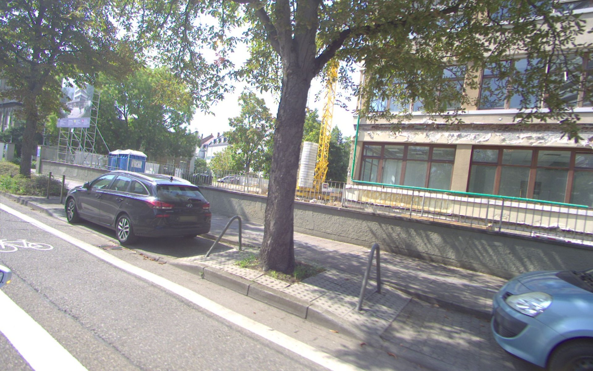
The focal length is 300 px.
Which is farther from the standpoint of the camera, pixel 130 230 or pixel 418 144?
pixel 418 144

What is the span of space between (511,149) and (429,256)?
10.3 m

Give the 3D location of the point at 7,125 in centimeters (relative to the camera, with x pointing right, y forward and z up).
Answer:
(-4360, 4575, 991)

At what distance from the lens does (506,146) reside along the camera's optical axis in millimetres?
14637

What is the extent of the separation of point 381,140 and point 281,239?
1424cm

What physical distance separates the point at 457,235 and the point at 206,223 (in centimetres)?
600

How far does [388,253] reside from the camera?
820cm

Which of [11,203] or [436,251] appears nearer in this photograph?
[436,251]

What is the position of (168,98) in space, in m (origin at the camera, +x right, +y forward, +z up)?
(-3.41, 8.06, 2.43)

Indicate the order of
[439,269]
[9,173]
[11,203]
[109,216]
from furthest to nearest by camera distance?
[9,173], [11,203], [439,269], [109,216]

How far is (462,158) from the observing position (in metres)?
15.5

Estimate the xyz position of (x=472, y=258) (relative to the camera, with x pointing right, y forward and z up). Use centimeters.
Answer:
(414, 723, -147)

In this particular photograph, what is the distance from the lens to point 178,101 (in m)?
9.01

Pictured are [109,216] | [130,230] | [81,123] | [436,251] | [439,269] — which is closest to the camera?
[130,230]

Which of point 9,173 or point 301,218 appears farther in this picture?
point 9,173

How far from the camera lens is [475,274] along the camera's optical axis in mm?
7053

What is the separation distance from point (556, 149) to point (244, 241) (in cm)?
1457

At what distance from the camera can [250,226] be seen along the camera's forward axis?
32.7 ft

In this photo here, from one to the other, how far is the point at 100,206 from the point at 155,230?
6.42 feet

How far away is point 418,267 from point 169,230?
551cm

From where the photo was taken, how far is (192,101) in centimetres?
676

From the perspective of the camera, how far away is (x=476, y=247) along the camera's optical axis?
7179 mm

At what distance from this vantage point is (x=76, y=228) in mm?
7639
